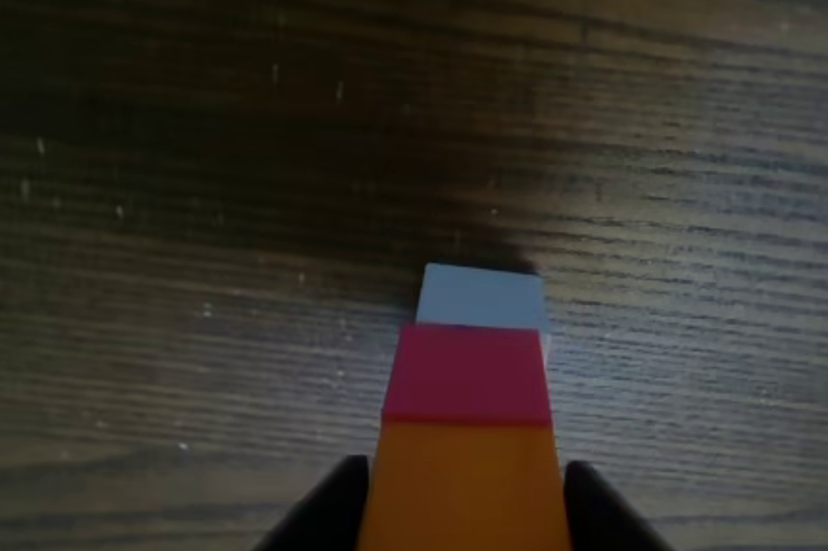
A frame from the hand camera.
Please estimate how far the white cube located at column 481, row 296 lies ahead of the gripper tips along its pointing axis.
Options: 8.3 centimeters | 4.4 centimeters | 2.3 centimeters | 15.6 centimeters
4.4 centimeters

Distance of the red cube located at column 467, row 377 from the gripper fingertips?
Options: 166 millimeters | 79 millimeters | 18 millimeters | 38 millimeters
18 millimeters

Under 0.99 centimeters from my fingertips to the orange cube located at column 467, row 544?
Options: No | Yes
No

